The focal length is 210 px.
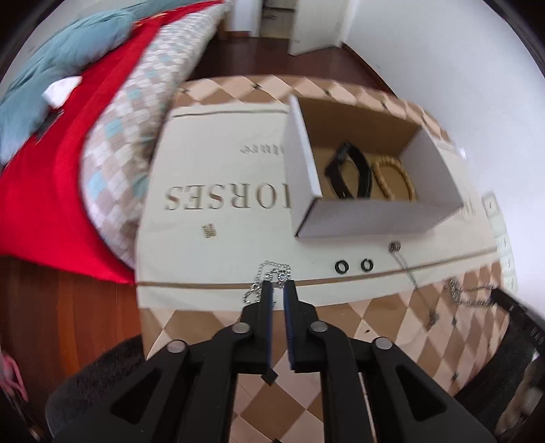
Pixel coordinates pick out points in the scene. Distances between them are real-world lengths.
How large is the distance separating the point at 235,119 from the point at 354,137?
0.157m

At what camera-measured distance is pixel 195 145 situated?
0.227 m

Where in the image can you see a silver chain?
(269, 272)

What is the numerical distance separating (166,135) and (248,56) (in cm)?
153.9

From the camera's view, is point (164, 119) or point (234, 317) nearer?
point (234, 317)

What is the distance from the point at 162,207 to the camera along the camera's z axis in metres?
0.194

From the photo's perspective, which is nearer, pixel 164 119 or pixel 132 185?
pixel 132 185

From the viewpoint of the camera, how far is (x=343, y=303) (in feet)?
0.584

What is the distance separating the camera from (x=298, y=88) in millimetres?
294

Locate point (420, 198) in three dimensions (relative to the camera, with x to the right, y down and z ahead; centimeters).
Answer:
(19.2, -4.3, 22.3)

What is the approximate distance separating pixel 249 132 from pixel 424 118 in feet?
1.356

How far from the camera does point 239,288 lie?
0.572 ft

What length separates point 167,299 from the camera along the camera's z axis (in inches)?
6.40

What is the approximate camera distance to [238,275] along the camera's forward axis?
17.8cm

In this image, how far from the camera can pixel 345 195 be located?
0.202 metres

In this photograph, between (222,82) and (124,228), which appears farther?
(222,82)

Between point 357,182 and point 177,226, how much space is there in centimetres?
20.3

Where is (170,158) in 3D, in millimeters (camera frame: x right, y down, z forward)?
(-124, -86, 217)
